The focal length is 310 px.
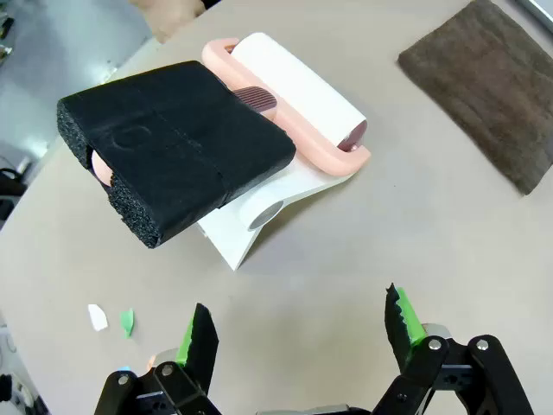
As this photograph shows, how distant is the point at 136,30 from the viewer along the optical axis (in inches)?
46.01

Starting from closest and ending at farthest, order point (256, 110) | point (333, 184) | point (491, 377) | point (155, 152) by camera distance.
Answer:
1. point (491, 377)
2. point (155, 152)
3. point (256, 110)
4. point (333, 184)

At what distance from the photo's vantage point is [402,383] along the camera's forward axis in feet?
0.253

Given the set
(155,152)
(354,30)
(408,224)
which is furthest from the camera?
(354,30)

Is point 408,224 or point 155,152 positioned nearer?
point 155,152

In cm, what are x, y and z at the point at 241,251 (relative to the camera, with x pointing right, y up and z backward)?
(-2.9, -1.9, -22.0)

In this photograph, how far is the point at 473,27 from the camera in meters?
0.229

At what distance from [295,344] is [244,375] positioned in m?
0.052

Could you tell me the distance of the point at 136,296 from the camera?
258mm

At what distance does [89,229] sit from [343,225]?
0.245 meters

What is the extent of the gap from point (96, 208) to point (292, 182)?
0.220 meters

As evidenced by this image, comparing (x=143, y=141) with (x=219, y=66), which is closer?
(x=143, y=141)

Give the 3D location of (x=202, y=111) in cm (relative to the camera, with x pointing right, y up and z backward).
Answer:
(-3.7, 5.2, -13.5)

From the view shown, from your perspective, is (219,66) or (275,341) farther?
(275,341)

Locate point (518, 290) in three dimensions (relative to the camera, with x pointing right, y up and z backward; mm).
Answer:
(201, -57, -209)

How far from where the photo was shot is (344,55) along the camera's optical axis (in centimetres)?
25.4

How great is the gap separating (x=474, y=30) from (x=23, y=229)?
0.556m

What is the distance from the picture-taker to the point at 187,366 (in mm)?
99

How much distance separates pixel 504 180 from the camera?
0.221 m

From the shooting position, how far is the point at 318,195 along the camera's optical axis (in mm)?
243

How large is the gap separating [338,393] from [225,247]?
14.9 centimetres

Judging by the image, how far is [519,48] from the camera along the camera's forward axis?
0.742ft

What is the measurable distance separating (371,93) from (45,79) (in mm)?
1496
